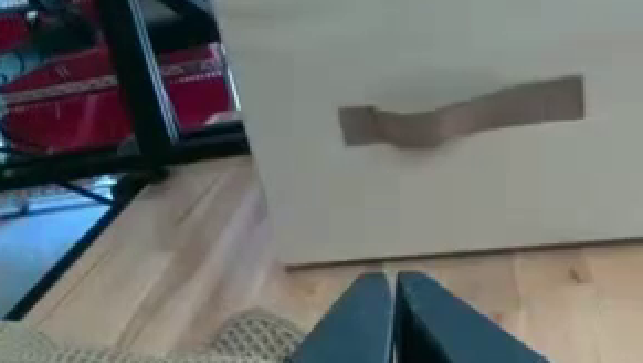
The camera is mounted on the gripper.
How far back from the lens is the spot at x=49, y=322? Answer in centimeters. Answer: 52.6 centimeters
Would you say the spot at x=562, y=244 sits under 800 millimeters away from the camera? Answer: yep
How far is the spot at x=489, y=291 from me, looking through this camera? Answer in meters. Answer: 0.438 meters
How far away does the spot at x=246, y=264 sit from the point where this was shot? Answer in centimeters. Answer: 54.5 centimeters
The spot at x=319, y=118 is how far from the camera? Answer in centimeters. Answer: 45.7 centimeters
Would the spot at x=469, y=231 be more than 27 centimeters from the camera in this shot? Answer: yep
